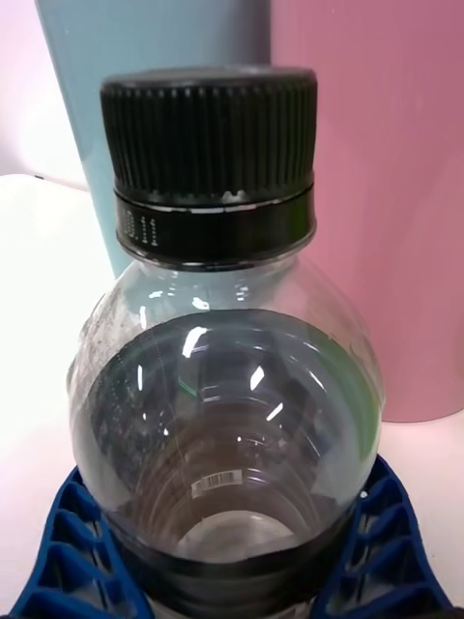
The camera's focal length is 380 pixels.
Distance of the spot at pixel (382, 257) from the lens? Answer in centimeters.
16.0 centimeters from the camera.

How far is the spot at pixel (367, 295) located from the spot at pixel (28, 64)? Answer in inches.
It's about 22.6 inches.

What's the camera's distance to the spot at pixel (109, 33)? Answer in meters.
Estimated at 0.188 meters.

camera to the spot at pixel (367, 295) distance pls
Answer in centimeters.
It's 17.4 centimeters away.

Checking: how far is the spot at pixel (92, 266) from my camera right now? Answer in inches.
15.3 inches, roughly.

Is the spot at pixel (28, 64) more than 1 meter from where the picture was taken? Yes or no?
No.

